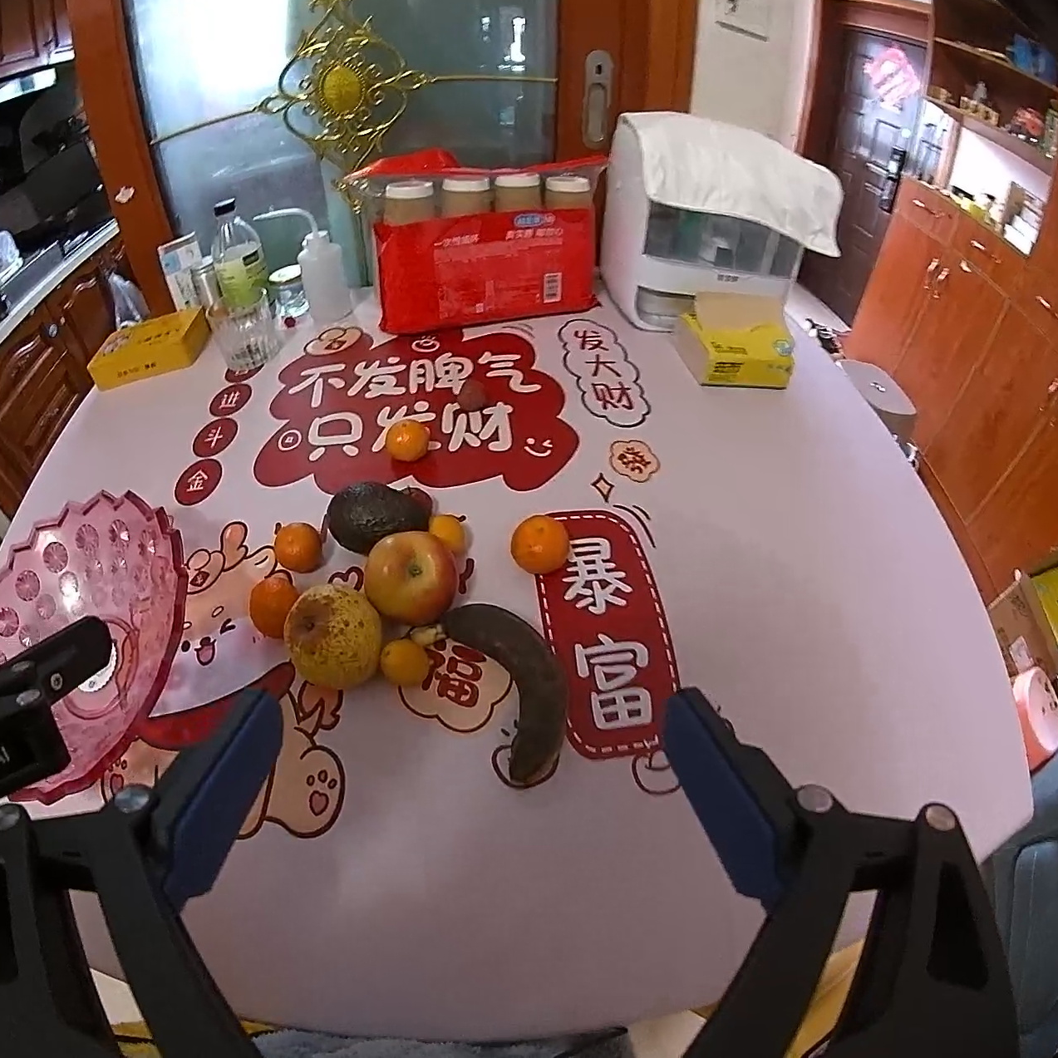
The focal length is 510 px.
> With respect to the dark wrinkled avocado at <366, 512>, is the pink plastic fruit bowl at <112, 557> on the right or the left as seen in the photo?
left
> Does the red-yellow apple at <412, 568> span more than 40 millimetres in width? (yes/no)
yes
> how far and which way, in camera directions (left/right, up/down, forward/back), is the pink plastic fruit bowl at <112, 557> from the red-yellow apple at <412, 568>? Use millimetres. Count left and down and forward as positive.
[291, -6, 36]
